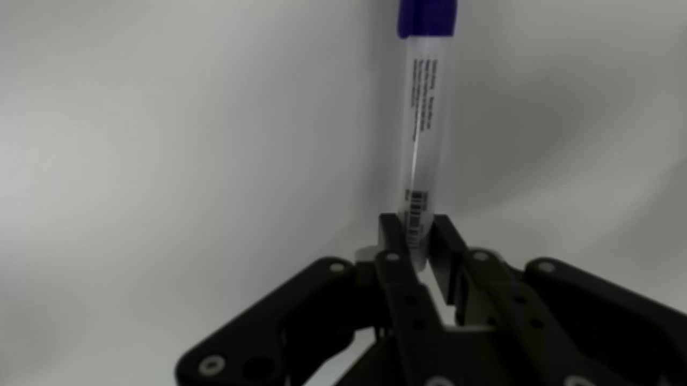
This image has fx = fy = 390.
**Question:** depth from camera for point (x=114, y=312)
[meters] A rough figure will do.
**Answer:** 0.22

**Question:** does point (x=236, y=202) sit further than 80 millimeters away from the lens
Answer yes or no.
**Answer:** yes

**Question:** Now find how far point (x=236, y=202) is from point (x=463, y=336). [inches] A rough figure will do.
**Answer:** 5

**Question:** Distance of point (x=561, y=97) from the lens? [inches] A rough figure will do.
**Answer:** 7

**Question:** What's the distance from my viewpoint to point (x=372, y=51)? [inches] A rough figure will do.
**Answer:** 6

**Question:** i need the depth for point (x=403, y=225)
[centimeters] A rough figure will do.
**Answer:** 16

